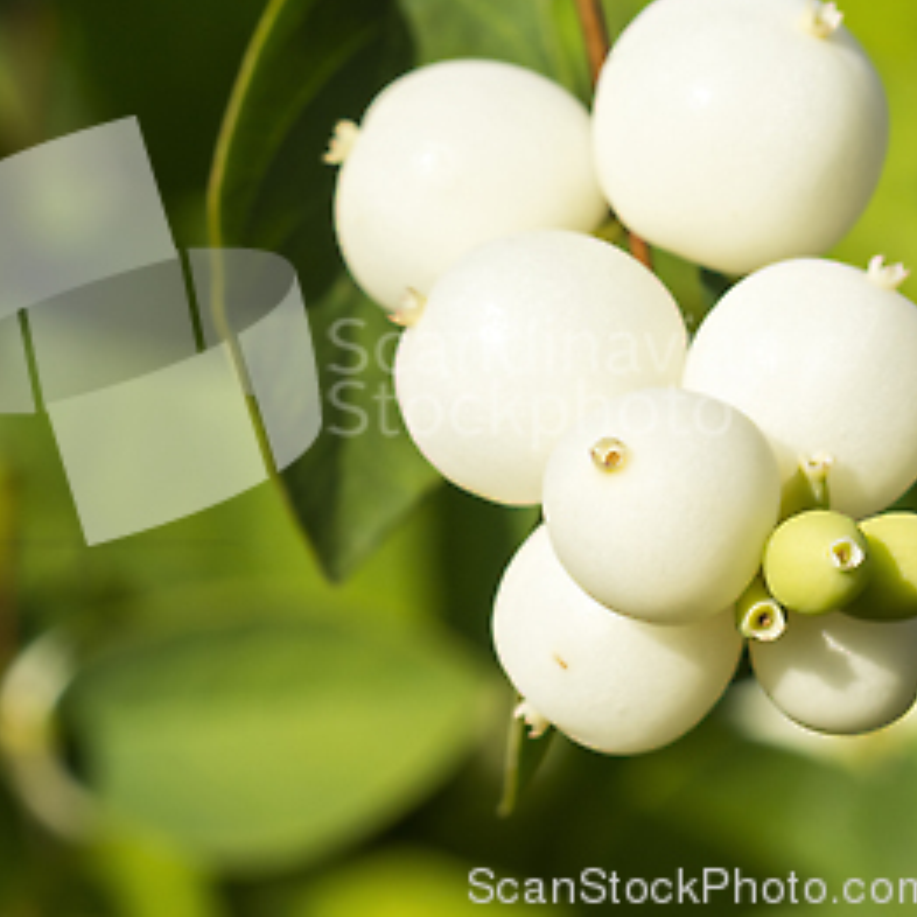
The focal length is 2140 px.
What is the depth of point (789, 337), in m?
0.086
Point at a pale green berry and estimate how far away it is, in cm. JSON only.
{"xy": [845, 670], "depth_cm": 8.8}
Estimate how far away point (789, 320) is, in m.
0.087
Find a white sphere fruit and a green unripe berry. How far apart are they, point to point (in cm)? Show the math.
White sphere fruit: at (740, 124), depth: about 9.1 cm
Green unripe berry: at (911, 565), depth: about 8.5 cm
Offset across the image: about 1.9 cm
Depth offset = 9.1 - 8.5 = 0.6 cm
Total distance = sqrt(offset across the image^2 + depth offset^2) = sqrt(1.9^2 + 0.6^2) = 2.0 cm
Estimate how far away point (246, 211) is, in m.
0.110
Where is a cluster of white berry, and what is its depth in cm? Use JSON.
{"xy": [645, 400], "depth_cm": 8.3}
